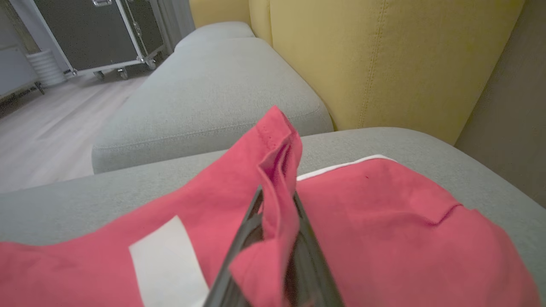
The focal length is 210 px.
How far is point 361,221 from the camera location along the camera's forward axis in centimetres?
14.0

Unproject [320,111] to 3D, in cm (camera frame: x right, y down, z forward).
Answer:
(10.8, -13.5, 48.1)

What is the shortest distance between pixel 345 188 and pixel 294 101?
1.177ft

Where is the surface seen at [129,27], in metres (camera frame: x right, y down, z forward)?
(-1.297, -1.294, 1.832)

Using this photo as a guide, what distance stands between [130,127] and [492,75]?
0.770m

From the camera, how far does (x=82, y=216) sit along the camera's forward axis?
0.710 ft

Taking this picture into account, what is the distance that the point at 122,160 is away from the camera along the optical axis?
1.388ft

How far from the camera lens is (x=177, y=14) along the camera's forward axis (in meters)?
2.664

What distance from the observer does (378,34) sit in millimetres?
347

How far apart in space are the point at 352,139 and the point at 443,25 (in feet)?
0.810

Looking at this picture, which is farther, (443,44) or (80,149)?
(80,149)

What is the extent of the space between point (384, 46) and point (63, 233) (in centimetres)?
50.5

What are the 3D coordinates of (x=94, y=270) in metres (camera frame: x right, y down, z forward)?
(-0.126, 0.070, 0.142)

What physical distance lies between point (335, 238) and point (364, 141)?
0.728ft

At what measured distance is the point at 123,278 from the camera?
13.7 centimetres

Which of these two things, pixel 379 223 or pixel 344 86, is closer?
pixel 379 223

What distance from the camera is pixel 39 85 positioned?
209.2 centimetres

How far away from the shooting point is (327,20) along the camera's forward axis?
1.535 ft

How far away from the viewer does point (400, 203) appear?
0.165m

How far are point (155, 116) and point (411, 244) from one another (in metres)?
0.506

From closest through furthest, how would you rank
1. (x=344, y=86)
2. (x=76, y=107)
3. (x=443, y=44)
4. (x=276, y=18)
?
(x=443, y=44) < (x=344, y=86) < (x=276, y=18) < (x=76, y=107)

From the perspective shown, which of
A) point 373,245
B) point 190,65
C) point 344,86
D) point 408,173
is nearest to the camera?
point 373,245

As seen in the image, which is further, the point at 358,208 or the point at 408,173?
the point at 408,173
